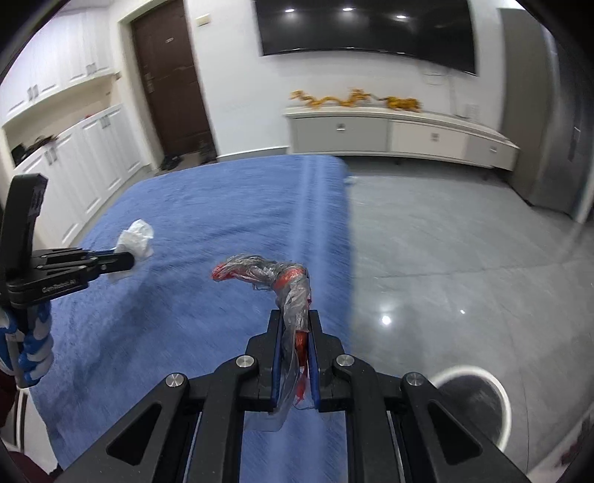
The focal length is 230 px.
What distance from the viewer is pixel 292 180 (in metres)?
0.373

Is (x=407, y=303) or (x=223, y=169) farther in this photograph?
(x=407, y=303)

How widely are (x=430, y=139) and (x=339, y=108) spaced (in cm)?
62.0

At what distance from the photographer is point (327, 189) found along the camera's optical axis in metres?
0.339

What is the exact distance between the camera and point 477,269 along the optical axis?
0.739m

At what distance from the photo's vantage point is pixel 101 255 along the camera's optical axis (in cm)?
16.5

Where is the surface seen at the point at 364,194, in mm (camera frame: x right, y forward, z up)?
(390, 1173, 348)

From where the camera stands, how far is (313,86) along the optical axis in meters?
1.201

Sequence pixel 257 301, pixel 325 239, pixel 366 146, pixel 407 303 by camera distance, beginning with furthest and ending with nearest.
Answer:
1. pixel 366 146
2. pixel 407 303
3. pixel 325 239
4. pixel 257 301

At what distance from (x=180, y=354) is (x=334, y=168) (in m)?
0.376

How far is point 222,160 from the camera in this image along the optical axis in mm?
1672

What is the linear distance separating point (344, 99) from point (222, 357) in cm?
162.8

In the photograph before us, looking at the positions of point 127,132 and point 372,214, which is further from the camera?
point 127,132

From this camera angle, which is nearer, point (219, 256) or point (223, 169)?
point (219, 256)

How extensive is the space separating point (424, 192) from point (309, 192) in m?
1.155

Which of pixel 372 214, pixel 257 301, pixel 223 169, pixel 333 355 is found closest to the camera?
pixel 333 355

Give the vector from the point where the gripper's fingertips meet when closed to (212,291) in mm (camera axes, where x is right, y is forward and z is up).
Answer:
(-87, 102, 2)

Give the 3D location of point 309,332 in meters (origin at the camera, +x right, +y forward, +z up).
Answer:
(0.007, 0.097, -0.032)

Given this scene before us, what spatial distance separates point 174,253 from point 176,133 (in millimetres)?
2458

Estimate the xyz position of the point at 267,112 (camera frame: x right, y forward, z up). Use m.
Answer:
(-0.186, 1.372, 1.031)

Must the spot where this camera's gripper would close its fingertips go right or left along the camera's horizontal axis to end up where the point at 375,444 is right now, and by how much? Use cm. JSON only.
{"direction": "right", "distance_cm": 2.0}

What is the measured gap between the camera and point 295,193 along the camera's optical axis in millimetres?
342

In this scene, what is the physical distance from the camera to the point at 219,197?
1.206 feet

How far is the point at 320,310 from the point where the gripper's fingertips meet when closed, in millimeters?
77

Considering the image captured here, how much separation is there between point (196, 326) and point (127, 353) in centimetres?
9.5

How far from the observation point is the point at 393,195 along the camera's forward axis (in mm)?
1151

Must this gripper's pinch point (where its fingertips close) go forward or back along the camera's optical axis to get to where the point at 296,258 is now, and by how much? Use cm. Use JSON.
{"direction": "forward", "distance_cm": 12.0}
